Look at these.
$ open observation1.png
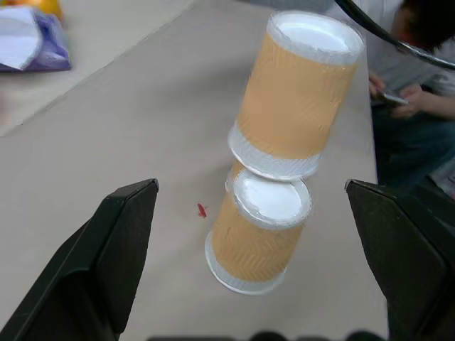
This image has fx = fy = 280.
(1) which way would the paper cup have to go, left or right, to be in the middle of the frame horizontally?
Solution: Left
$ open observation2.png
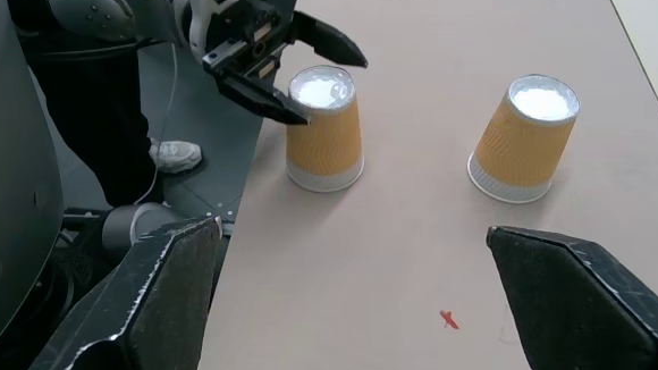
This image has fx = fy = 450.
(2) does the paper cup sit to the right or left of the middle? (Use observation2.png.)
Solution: Right
